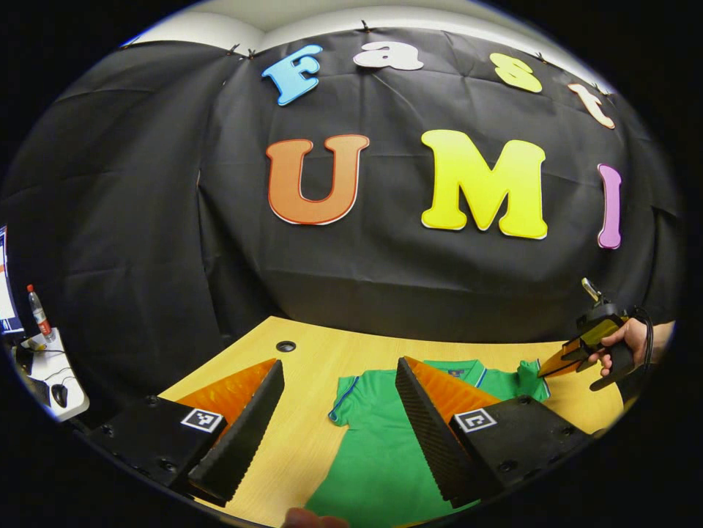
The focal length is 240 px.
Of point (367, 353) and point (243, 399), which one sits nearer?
point (243, 399)

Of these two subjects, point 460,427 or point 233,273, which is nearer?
point 460,427

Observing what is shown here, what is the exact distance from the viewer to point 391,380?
42.6 cm

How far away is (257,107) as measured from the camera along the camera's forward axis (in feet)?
1.903

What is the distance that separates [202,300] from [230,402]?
73.9cm

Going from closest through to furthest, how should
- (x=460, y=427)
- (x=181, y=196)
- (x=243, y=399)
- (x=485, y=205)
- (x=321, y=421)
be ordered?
(x=460, y=427) → (x=243, y=399) → (x=321, y=421) → (x=485, y=205) → (x=181, y=196)

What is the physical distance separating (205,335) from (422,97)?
1092 millimetres

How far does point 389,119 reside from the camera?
20.07 inches

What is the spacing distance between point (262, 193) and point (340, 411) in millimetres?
660

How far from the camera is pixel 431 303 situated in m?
0.561

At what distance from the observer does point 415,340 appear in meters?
0.582

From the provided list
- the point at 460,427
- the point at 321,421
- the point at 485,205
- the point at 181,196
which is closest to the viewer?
the point at 460,427

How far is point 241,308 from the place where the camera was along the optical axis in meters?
0.738

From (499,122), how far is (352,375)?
799 mm

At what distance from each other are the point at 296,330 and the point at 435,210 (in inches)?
20.30

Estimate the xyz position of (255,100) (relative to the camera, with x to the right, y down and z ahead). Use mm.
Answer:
(-328, -647, 572)

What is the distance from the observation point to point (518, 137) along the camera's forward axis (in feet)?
1.336

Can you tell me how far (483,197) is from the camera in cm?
47.3

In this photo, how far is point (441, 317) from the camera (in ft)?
1.857

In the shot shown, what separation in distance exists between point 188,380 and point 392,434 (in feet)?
1.406

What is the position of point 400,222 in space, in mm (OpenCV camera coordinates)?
(119, -113, 545)

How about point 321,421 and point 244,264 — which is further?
point 244,264

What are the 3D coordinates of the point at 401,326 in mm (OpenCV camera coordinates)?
(136, 191, 603)
